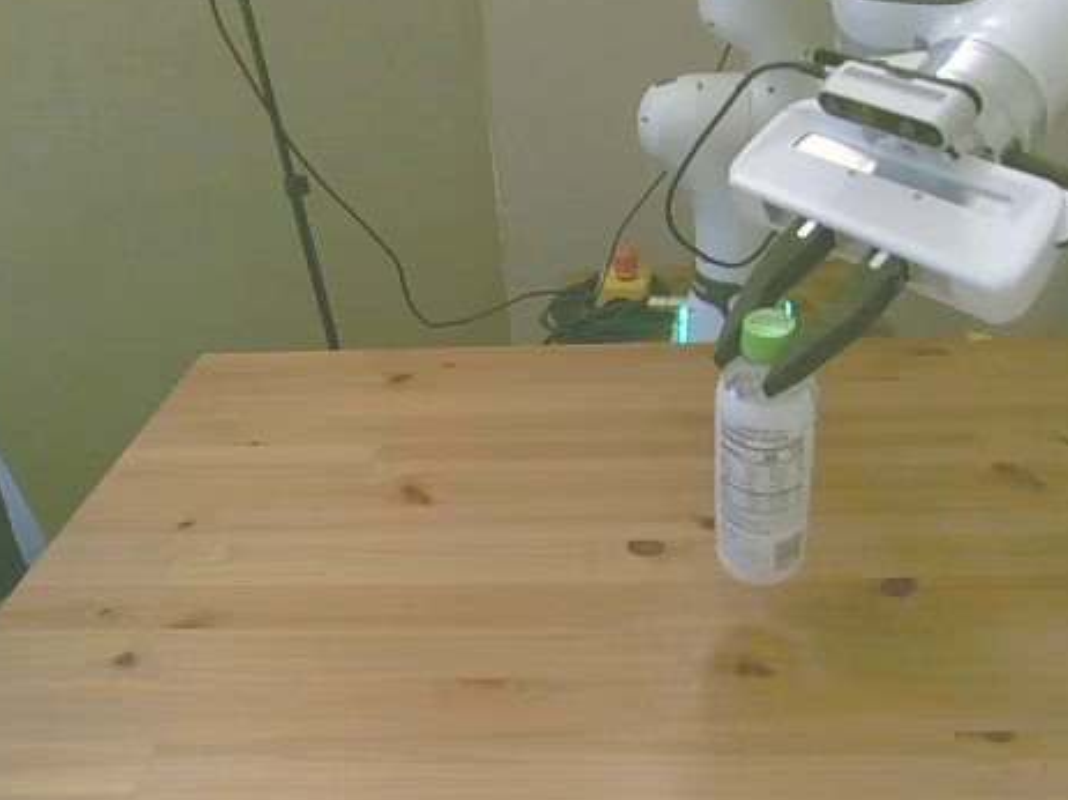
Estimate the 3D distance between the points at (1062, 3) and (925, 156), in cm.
11.2
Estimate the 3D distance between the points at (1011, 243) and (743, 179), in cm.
16.9
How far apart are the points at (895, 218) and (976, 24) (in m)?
0.128
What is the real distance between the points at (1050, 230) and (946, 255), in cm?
5.0
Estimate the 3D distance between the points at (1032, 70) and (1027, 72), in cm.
0.4
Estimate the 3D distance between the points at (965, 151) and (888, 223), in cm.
6.2
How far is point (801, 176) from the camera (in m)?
0.540
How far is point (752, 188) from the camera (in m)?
0.553
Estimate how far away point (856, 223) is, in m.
0.504
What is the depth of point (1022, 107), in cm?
49.4
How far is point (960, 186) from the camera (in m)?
0.491
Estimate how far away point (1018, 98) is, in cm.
49.3
